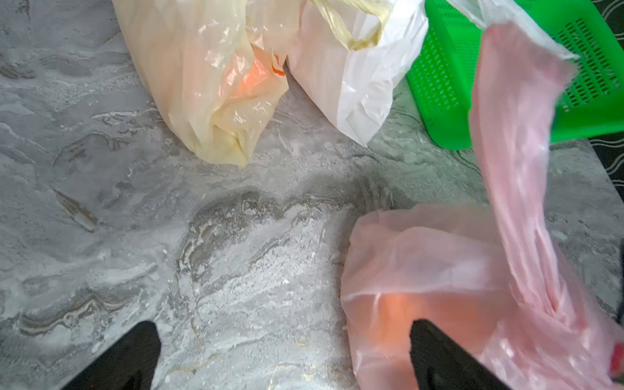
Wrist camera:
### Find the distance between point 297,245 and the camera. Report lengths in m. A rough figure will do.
Around 0.29 meters.

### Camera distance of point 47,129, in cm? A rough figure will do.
Around 23 centimeters.

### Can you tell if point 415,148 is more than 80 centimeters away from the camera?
No.

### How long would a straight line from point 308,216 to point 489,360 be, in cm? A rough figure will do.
Around 19 centimeters.

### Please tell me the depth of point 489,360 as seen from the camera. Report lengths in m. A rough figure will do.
Around 0.17 meters.

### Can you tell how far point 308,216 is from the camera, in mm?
Around 301 millimeters.

